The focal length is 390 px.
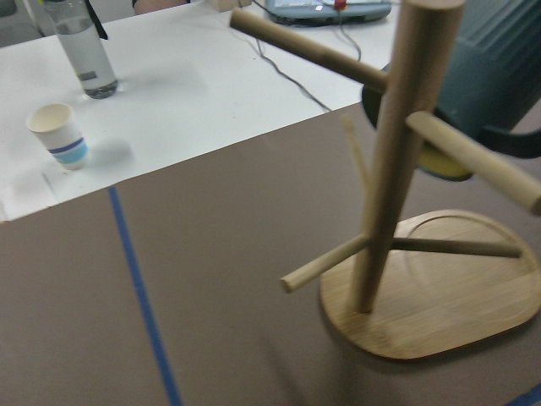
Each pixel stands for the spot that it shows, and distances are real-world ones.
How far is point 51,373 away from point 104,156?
413 mm

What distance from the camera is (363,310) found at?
1.235ft

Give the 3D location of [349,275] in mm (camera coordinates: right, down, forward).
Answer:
(81, 73, 407)

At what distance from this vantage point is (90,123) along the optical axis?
2.386ft

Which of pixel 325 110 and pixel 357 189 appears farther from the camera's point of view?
pixel 325 110

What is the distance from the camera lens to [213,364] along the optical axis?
1.134 feet

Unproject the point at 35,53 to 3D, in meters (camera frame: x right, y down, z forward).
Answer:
(-0.538, -0.347, 0.896)

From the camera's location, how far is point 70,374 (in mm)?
334

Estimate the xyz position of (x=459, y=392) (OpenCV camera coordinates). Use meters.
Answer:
(0.164, 0.163, 0.341)

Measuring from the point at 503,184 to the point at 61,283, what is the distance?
387mm

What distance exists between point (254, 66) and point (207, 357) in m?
0.70

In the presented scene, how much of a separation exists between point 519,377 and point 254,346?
0.790 feet

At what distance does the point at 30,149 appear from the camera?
2.223 feet

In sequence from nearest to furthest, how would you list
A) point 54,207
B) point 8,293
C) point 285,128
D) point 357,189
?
point 8,293 < point 54,207 < point 357,189 < point 285,128

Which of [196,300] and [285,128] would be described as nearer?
[196,300]

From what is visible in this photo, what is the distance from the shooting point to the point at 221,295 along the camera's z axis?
1.277ft

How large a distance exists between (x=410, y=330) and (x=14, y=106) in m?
0.81

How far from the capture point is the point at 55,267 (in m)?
0.40

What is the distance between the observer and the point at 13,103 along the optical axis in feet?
2.53

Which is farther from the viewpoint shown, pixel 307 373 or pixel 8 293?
pixel 8 293

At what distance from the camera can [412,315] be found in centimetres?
38.1

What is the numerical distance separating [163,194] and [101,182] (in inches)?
7.97

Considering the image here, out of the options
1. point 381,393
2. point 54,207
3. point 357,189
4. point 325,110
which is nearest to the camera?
point 381,393
